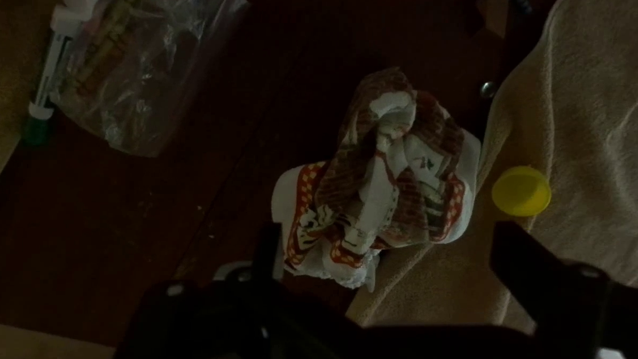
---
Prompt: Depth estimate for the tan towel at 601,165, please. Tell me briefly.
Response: The depth is 49.0 cm.

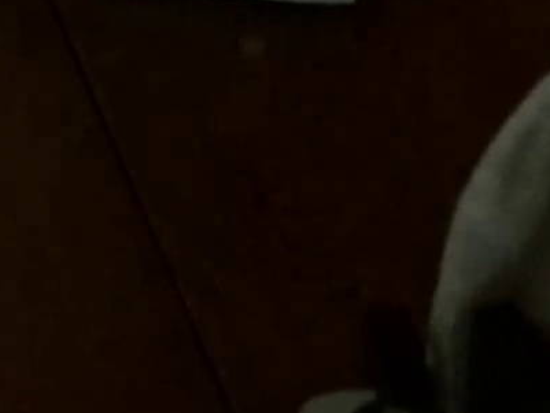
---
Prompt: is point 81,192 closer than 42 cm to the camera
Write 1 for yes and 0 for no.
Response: 1

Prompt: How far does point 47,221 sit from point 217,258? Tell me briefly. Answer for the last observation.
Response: About 5.1 cm, straight-line.

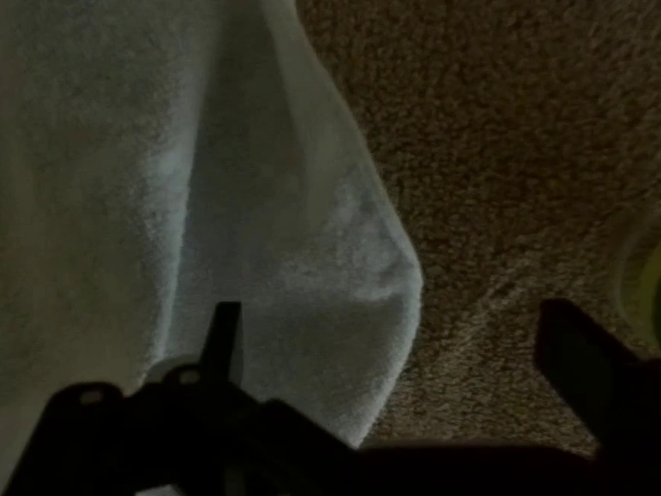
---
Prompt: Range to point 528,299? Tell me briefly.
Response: Close to 21.4 cm.

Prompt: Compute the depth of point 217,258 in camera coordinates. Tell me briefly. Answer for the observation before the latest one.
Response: That's 21.1 cm.

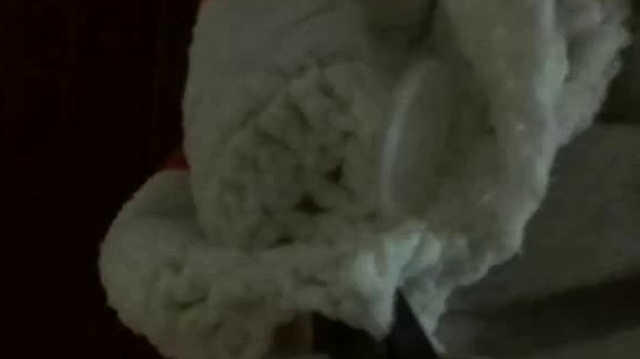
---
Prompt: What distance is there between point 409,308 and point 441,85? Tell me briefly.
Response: Just about 4.2 cm.

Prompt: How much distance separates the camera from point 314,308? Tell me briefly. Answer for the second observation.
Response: 19.7 cm or so.

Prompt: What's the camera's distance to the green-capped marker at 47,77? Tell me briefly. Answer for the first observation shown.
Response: The green-capped marker at 47,77 sits about 31.2 cm away.

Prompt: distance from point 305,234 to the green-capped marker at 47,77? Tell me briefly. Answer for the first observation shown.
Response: Around 25.6 cm, point to point.

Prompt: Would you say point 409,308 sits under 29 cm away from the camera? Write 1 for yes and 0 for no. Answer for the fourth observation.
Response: 1

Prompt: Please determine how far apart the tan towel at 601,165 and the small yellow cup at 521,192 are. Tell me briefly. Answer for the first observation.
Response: About 12.7 cm.

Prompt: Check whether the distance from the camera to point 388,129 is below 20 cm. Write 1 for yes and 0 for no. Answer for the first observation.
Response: 0

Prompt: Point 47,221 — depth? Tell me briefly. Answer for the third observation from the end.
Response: The camera is 23.9 cm from point 47,221.

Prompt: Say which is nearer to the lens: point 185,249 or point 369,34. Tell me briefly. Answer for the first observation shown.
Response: It's point 369,34.

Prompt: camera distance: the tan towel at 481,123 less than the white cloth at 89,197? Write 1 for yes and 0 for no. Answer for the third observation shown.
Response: 0

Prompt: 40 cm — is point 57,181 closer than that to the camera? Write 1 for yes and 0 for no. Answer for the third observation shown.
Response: 1

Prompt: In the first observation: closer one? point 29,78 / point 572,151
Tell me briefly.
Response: Point 29,78, I think.

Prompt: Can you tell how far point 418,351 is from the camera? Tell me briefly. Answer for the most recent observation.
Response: Its depth is about 14.1 cm.

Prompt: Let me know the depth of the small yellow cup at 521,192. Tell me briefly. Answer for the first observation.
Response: Somewhere near 45.5 cm.

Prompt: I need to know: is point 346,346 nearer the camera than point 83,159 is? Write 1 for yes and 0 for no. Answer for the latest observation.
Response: 1

